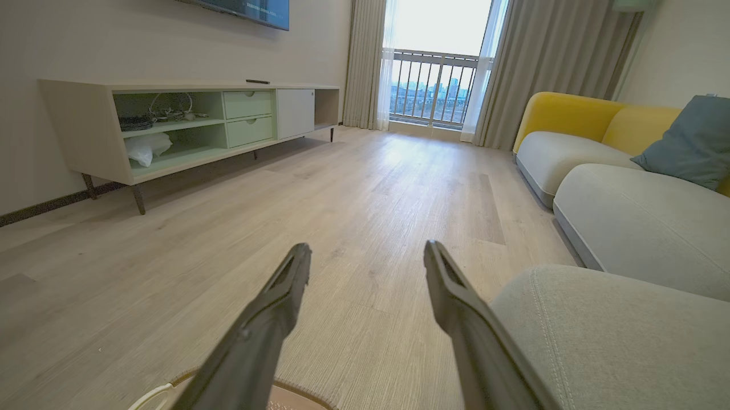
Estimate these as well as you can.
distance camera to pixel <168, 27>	1.40m
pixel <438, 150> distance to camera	2.99m
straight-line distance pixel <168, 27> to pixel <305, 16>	1.45m
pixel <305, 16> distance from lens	2.52m
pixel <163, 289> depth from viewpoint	0.81m
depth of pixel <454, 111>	3.65m
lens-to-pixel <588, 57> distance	2.94m
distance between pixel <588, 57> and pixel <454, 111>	1.46m
